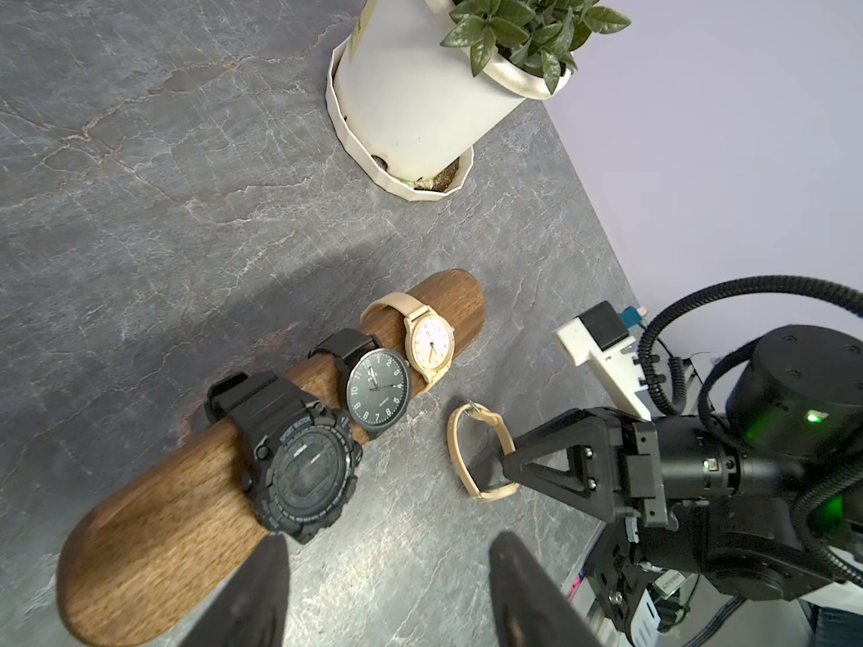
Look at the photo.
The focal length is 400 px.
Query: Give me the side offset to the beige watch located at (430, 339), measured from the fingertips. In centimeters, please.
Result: For the beige watch located at (430, 339): 2.8 cm to the right.
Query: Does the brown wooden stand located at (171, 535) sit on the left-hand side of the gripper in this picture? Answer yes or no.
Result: yes
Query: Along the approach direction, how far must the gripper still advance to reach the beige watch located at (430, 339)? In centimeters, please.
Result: Something like 13.8 cm.
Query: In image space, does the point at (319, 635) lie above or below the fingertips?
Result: In the picture, the point at (319, 635) is below the fingertips.
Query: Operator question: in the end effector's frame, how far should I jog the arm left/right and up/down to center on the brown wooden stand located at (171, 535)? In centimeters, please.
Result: The in-plane displacement from the gripper axis to the brown wooden stand located at (171, 535) amounts to 7.9 cm to the left and 4.2 cm down.
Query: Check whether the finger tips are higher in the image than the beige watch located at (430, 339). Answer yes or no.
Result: No.
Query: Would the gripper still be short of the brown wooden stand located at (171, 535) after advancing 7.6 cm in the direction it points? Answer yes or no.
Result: no
